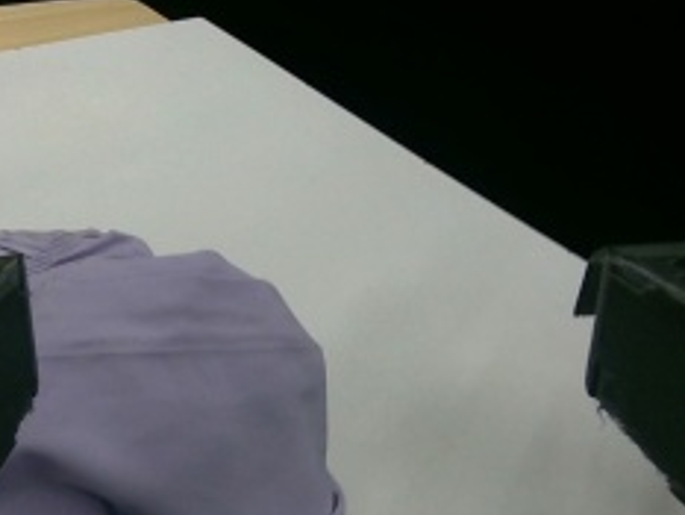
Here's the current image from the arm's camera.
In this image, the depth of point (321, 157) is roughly 46.3 cm.
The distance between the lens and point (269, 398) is 16.2 cm.
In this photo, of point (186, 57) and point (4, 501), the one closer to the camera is point (4, 501).
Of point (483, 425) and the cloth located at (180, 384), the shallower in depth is the cloth located at (180, 384).
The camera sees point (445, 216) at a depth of 46.2 cm.
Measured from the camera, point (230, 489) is 15.2 cm away.
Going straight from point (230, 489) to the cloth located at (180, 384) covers 2.8 cm.
